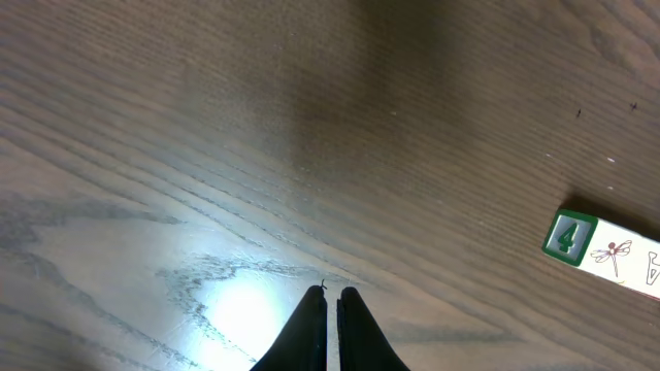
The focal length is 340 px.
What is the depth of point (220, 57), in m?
0.17
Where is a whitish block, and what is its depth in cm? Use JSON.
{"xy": [594, 245], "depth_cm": 17.9}
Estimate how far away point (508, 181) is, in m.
0.20
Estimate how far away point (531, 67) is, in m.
0.19
